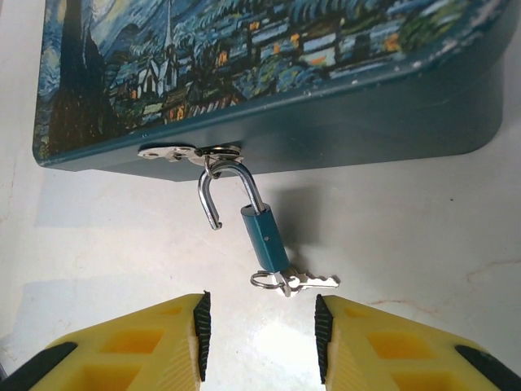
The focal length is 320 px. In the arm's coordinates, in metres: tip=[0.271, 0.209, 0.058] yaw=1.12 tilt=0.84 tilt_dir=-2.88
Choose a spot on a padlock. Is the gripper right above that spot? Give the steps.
Padlock: pixel (264, 235)
Spot straight below the gripper: (328, 290)
Error right in the image ≈ -0.013 m
Error up in the image ≈ 0.022 m
Image right, in the arm's axes = (cos(yaw), sin(yaw)) = (cos(1.12), sin(1.12)) = (0.436, 0.900)
Image up, in the arm's axes = (-sin(yaw), cos(yaw)) = (-0.900, 0.436)
Move = error right × image right + error up × image up = -0.013 × (0.436, 0.900) + 0.022 × (-0.900, 0.436) = (-0.025, -0.002) m
New position = tip + move = (0.271, 0.209) + (-0.025, -0.002) = (0.246, 0.207) m
Length of the move = √((-0.025)² + (-0.002)²) = 0.025 m
Lined up (within 0.02 m)? 0.025 ≥ 0.02, so no
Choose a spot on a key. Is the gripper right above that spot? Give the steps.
Key: pixel (308, 282)
Spot straight below the gripper: (328, 290)
Error right in the image ≈ -0.010 m
Error up in the image ≈ 0.002 m
Image right, in the arm's axes = (cos(yaw), sin(yaw)) = (cos(1.12), sin(1.12)) = (0.436, 0.900)
Image up, in the arm's axes = (-sin(yaw), cos(yaw)) = (-0.900, 0.436)
Move = error right × image right + error up × image up = -0.010 × (0.436, 0.900) + 0.002 × (-0.900, 0.436) = (-0.006, -0.008) m
New position = tip + move = (0.271, 0.209) + (-0.006, -0.008) = (0.265, 0.201) m
Length of the move = √((-0.006)² + (-0.008)²) = 0.010 m
Lined up (within 0.02 m)? 0.010 < 0.02, so yes
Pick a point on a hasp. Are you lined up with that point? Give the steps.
Hasp: pixel (189, 153)
Spot straight below the gripper: (328, 290)
Error right in the image ≈ -0.018 m
Error up in the image ≈ 0.047 m
Image right, in the arm's axes = (cos(yaw), sin(yaw)) = (cos(1.12), sin(1.12)) = (0.436, 0.900)
Image up, in the arm's axes = (-sin(yaw), cos(yaw)) = (-0.900, 0.436)
Move = error right × image right + error up × image up = -0.018 × (0.436, 0.900) + 0.047 × (-0.900, 0.436) = (-0.050, 0.004) m
New position = tip + move = (0.271, 0.209) + (-0.050, 0.004) = (0.221, 0.213) m
Length of the move = √((-0.050)² + 0.004²) = 0.050 m
Lined up (within 0.02 m)? 0.050 ≥ 0.02, so no
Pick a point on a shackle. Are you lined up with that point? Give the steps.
Shackle: pixel (228, 182)
Spot straight below the gripper: (328, 290)
Error right in the image ≈ -0.056 m
Error up in the image ≈ 0.049 m
Image right, in the arm's axes = (cos(yaw), sin(yaw)) = (cos(1.12), sin(1.12)) = (0.436, 0.900)
Image up, in the arm's axes = (-sin(yaw), cos(yaw)) = (-0.900, 0.436)
Move = error right × image right + error up × image up = -0.056 × (0.436, 0.900) + 0.049 × (-0.900, 0.436) = (-0.069, -0.029) m
New position = tip + move = (0.271, 0.209) + (-0.069, -0.029) = (0.202, 0.180) m
Length of the move = √((-0.069)² + (-0.029)²) = 0.075 m
Lined up (within 0.02 m)? 0.075 ≥ 0.02, so no
